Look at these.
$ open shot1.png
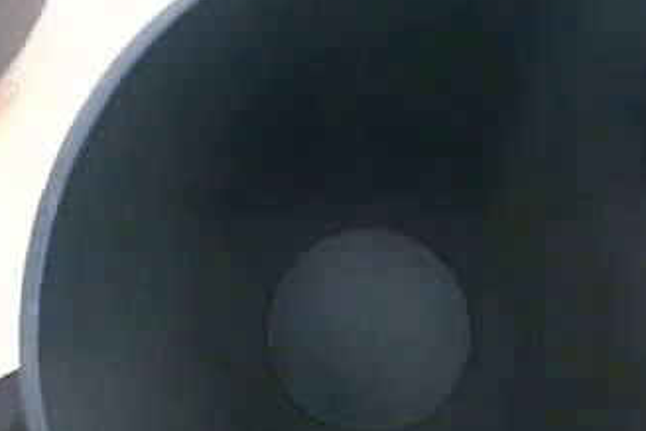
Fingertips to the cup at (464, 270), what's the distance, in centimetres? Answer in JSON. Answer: {"answer_cm": 5.1}
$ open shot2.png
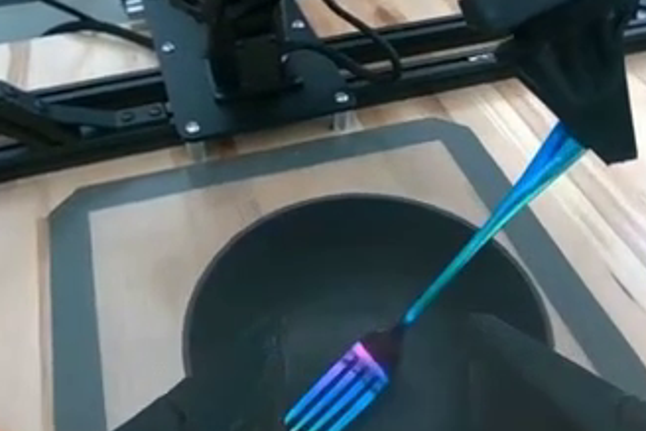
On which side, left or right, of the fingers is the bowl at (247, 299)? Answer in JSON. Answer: {"answer": "left"}
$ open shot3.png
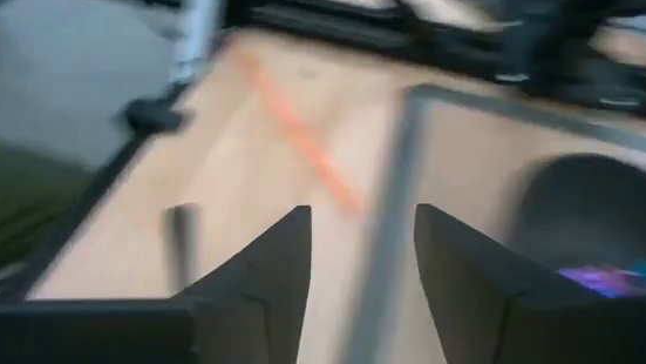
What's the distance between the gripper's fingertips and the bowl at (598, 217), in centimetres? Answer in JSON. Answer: {"answer_cm": 24.3}
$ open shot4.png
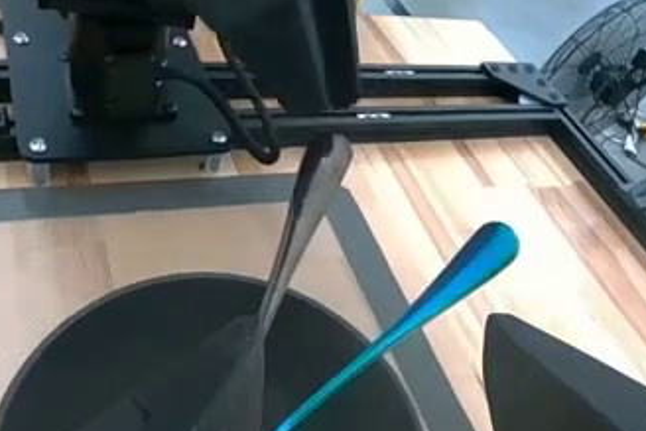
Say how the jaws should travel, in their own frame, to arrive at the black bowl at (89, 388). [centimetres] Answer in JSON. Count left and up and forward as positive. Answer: {"left_cm": 9.9, "up_cm": -8.6, "forward_cm": 11.1}
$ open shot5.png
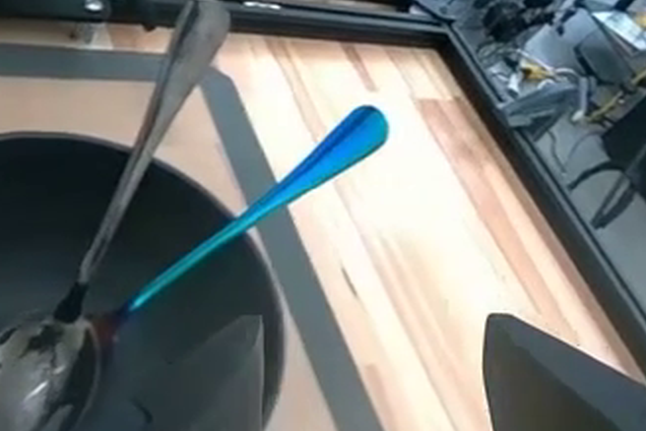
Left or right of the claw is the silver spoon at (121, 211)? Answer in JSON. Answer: {"answer": "left"}
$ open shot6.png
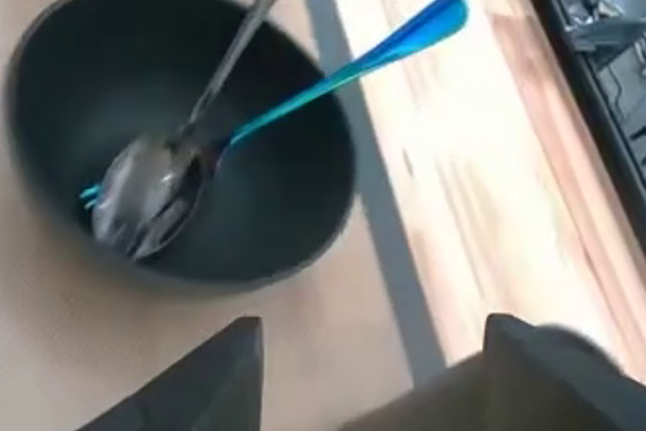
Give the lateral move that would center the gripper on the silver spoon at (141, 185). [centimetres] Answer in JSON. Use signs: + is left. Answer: {"left_cm": 8.9}
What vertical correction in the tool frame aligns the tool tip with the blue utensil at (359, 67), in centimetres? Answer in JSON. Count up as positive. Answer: {"up_cm": 2.2}
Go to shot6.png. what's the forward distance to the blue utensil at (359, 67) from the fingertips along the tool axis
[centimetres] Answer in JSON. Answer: {"answer_cm": 21.6}
